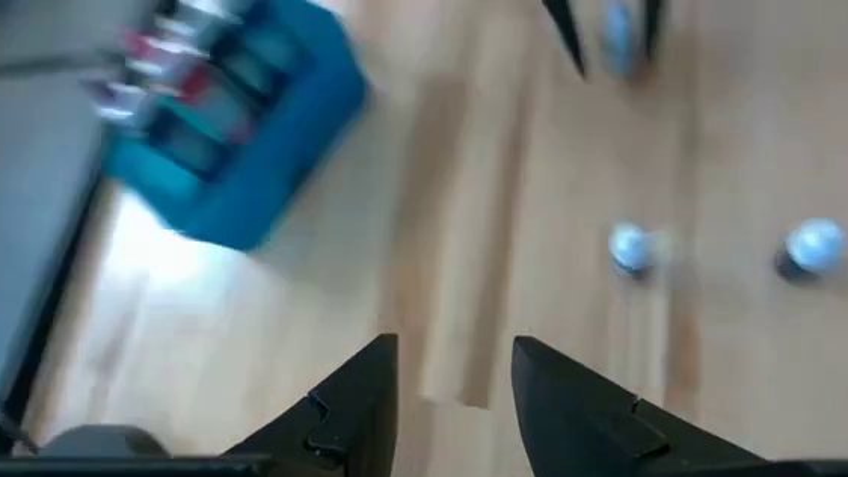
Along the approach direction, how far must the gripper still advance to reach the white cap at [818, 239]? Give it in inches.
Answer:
4.4 in.
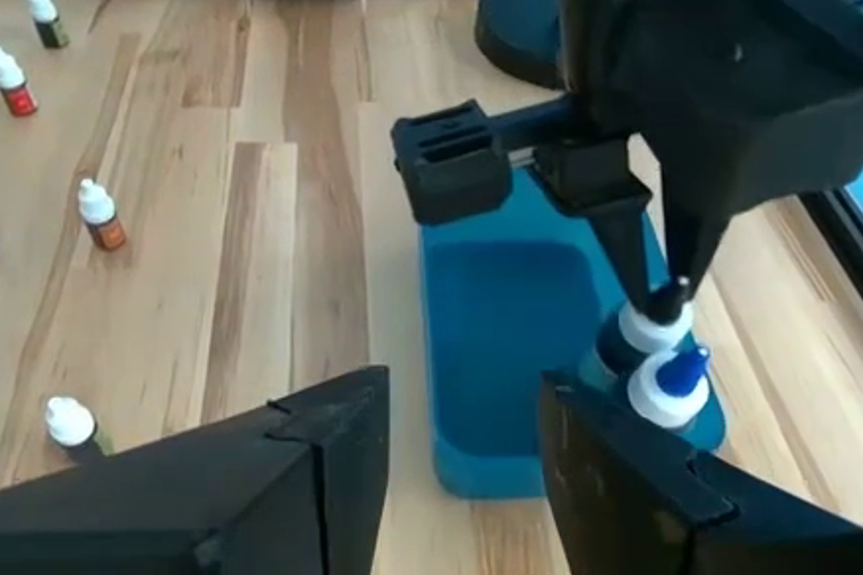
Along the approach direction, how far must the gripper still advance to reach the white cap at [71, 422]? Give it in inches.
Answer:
5.8 in.
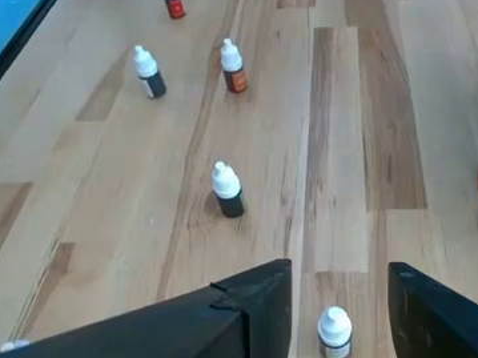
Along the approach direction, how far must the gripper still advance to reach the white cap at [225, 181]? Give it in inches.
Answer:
7.0 in.
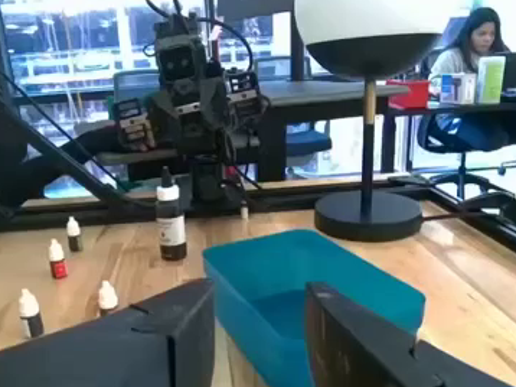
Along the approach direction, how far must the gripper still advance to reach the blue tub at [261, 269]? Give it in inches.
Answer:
13.4 in.
